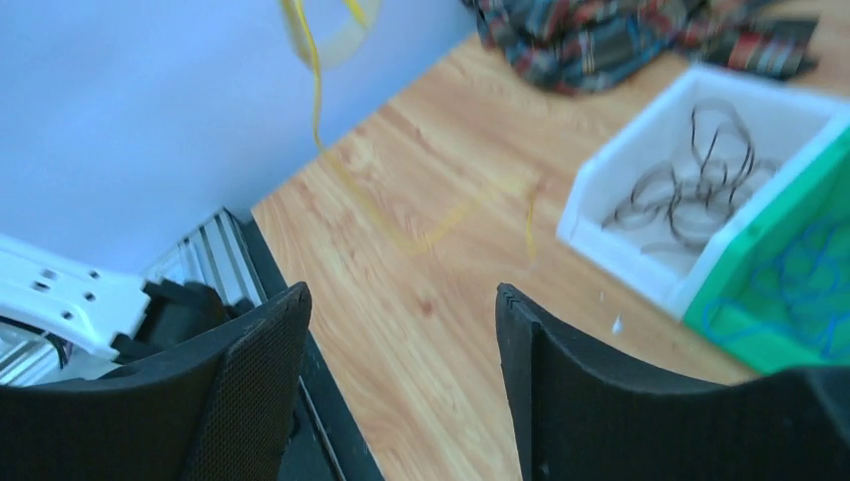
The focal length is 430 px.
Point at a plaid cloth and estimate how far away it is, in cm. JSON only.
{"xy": [576, 44], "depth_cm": 51.3}
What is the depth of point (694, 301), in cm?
29.4
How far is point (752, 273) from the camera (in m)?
0.301
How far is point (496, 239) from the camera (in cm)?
44.3
